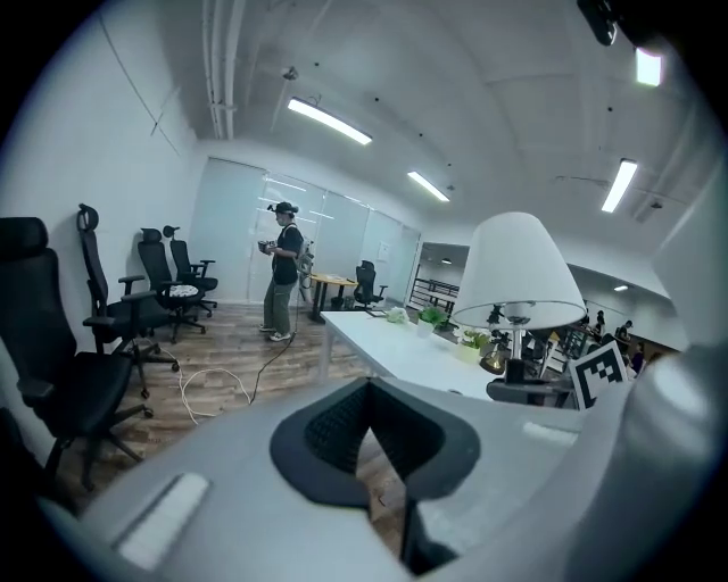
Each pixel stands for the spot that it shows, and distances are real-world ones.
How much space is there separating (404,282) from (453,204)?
8.249 feet

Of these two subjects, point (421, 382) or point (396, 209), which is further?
point (396, 209)

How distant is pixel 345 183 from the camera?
317.5 cm

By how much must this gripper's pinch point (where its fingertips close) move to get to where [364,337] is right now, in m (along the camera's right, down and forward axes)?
(-0.011, 0.154, 0.676)

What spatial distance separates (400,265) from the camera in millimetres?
4604

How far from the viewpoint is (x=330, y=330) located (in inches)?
38.13

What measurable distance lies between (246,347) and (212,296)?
59.93 inches

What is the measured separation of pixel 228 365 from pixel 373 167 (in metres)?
4.29

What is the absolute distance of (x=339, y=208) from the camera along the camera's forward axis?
326.7 centimetres

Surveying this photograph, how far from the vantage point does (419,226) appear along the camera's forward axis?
15.253 feet

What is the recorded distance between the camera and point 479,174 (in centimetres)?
275.6

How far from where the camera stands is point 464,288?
24.3cm

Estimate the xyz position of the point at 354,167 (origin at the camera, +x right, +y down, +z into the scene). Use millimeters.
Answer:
(-233, -2663, 3169)

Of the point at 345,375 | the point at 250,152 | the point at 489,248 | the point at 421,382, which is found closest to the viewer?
the point at 489,248

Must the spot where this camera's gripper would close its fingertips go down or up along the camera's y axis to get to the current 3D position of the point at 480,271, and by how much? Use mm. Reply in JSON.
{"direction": "up", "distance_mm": 84}

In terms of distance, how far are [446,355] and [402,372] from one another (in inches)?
13.76

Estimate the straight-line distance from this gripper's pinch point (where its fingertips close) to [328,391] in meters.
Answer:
0.04

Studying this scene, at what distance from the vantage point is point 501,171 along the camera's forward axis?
2.36 m

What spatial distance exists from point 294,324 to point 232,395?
1.48 meters

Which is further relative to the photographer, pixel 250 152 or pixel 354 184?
pixel 354 184

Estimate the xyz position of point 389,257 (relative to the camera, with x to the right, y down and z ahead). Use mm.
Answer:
(618, -904, 4296)

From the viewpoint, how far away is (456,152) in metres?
2.52

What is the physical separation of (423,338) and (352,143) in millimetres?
3664

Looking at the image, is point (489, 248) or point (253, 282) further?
point (253, 282)

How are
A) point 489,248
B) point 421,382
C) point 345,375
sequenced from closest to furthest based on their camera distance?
point 489,248
point 421,382
point 345,375

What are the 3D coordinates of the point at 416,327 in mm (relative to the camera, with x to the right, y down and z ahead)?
(341, 233, 1097)

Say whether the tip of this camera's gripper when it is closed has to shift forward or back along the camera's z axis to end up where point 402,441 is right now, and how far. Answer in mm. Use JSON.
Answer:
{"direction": "back", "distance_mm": 39}
